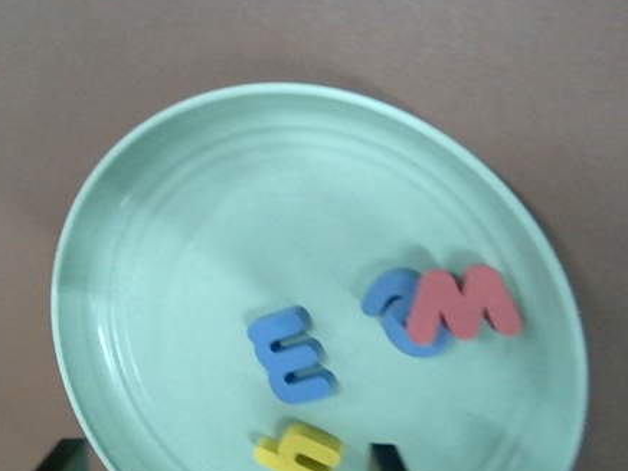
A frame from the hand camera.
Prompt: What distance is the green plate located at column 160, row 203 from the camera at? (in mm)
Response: 216 mm

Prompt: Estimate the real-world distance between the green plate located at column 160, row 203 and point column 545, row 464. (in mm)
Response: 164 mm

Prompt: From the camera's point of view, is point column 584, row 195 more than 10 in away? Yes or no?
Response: No

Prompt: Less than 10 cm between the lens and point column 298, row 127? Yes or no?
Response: No

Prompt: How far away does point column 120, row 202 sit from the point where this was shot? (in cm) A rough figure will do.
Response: 21 cm

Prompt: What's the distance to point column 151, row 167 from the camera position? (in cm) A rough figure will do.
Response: 21 cm

